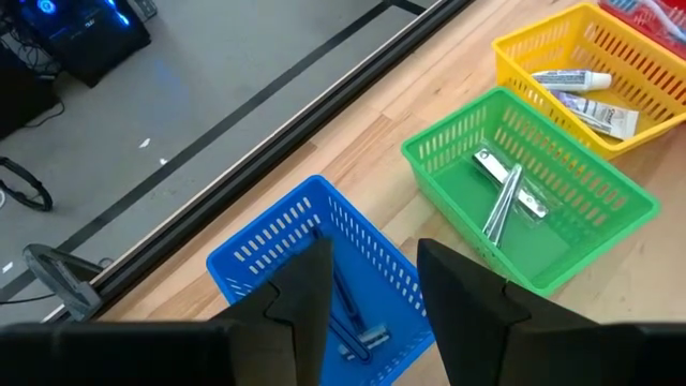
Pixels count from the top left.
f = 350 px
Query: Looking at this photo's reflection in a mirror, which side of the picture is the toothpaste tube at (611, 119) on, left or right?
Result: Left.
Query: After spinning the image half a turn, is the toothpaste tube on the right-hand side?
Result: No.
